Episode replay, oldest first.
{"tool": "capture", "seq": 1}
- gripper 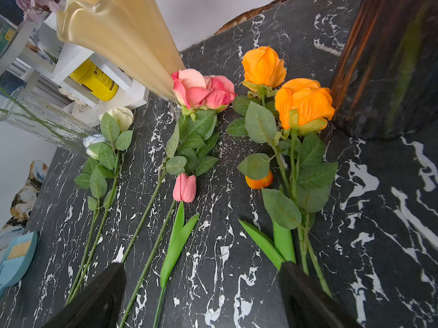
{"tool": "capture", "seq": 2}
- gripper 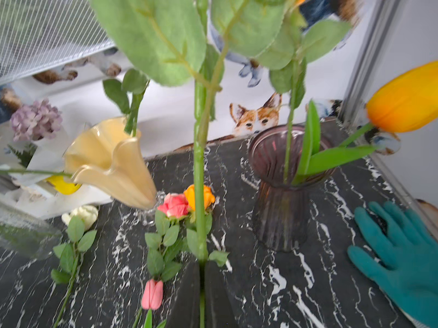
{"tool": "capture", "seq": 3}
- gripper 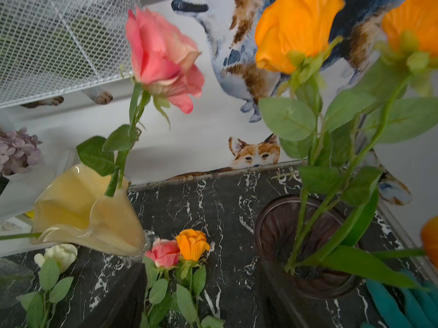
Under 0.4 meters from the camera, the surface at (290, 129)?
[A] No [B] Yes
[B]
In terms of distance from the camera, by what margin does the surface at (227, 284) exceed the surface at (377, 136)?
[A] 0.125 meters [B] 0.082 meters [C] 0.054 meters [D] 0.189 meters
[D]
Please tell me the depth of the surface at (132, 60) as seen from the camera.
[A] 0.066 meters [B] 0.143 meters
[B]
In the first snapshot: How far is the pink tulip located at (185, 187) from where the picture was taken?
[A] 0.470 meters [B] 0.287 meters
[B]
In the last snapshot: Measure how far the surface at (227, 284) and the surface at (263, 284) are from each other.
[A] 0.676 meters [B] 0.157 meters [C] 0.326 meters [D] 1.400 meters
[C]
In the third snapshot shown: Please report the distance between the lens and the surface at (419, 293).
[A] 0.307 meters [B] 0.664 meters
[A]
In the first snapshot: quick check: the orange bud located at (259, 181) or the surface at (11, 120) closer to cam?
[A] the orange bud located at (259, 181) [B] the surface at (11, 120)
[A]
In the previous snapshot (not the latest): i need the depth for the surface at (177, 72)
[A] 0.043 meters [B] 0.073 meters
[B]
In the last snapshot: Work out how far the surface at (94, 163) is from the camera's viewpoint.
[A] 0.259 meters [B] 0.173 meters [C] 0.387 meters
[B]
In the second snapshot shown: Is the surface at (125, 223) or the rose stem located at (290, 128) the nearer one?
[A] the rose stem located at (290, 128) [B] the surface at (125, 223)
[A]
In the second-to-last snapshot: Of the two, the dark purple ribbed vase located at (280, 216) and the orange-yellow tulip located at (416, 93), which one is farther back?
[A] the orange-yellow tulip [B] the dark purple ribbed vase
[B]
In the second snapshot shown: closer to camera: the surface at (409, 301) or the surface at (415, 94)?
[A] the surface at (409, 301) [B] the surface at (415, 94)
[B]
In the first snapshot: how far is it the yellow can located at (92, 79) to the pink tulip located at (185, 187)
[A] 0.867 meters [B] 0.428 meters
[B]
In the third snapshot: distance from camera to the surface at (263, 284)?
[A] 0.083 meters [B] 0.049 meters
[A]
